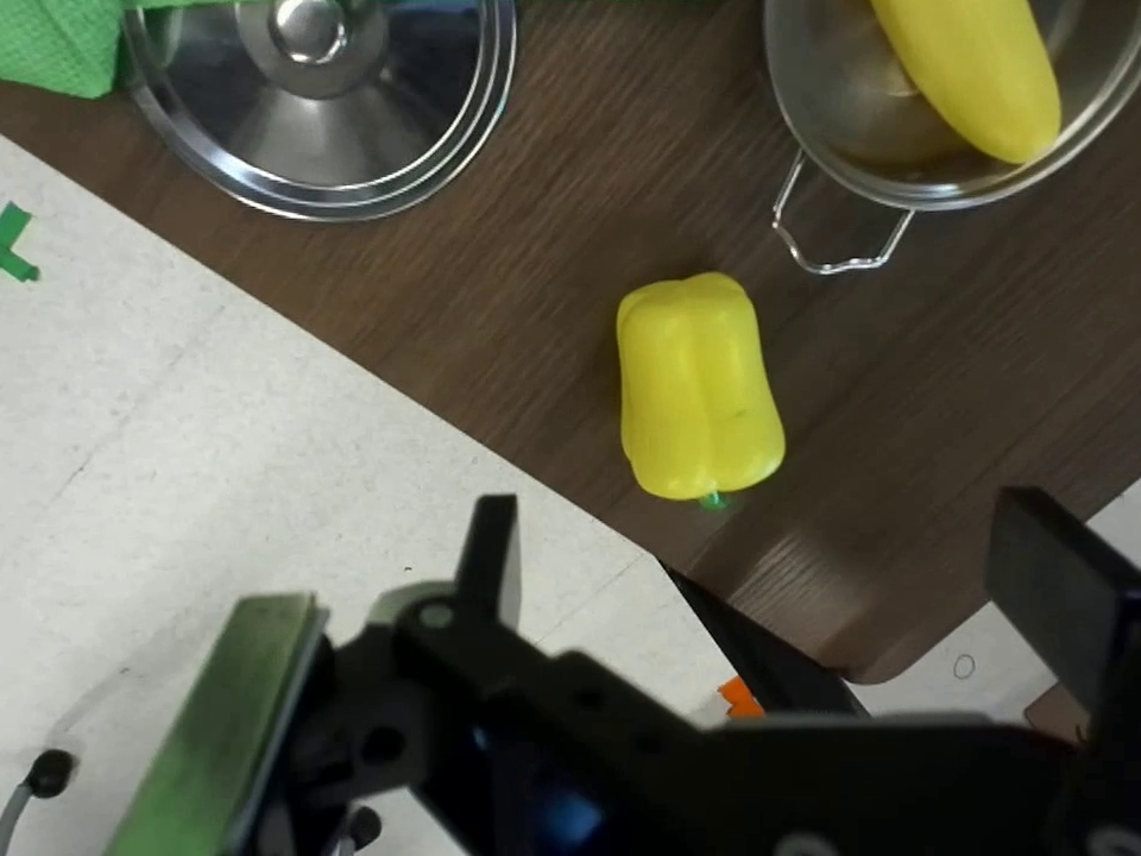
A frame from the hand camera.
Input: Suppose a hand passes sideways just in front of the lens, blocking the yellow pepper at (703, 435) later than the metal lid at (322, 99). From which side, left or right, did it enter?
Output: left
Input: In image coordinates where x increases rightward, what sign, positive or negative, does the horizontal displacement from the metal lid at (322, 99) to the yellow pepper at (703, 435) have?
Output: positive
